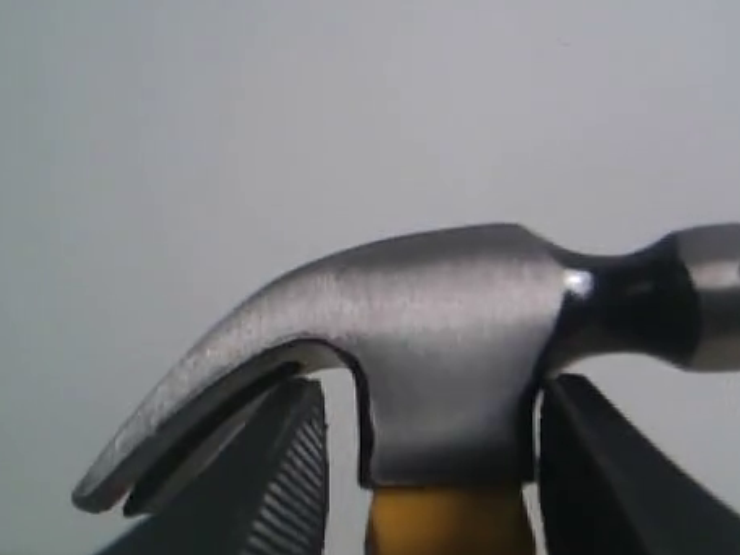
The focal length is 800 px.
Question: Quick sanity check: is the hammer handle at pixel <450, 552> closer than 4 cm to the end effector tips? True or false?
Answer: True

